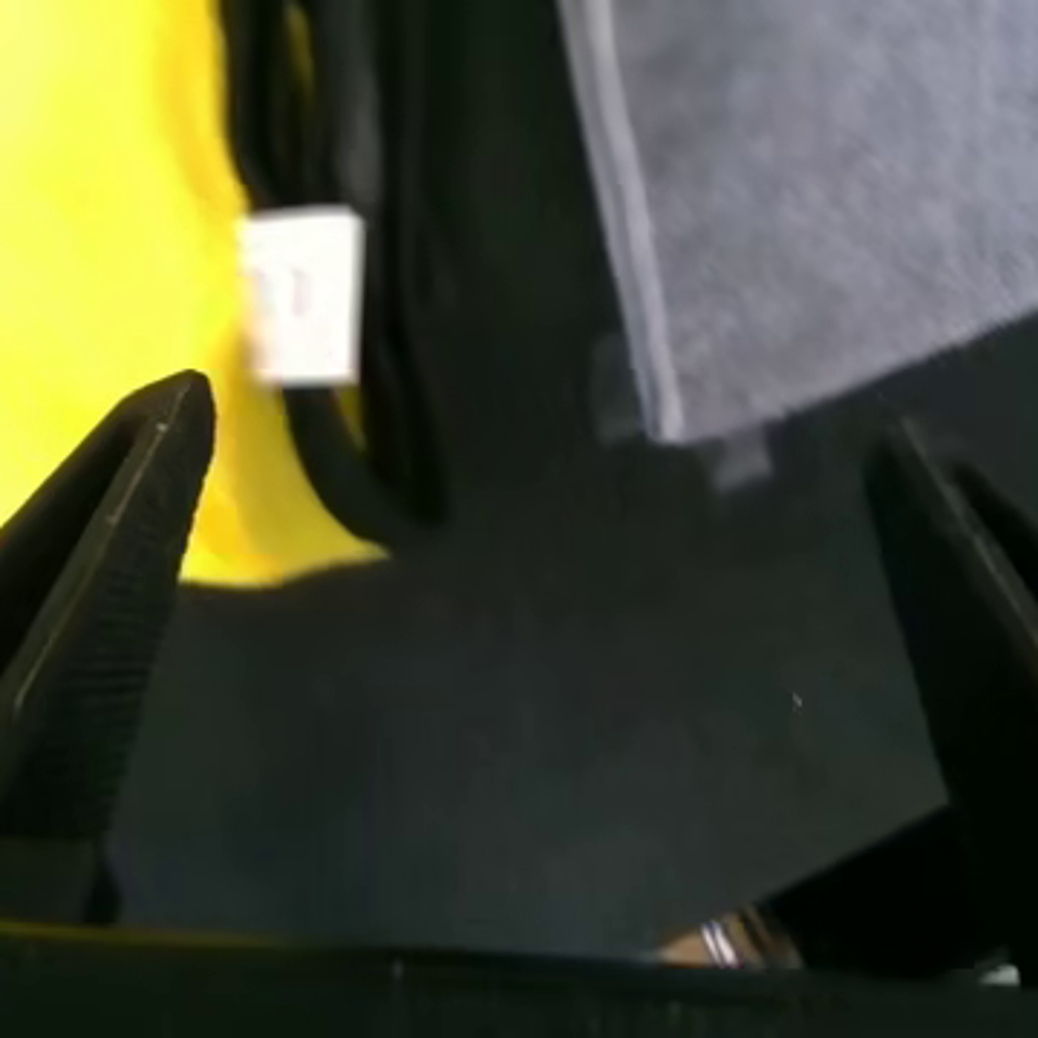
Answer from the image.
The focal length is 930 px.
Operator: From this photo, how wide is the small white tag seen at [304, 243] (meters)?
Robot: 0.015 m
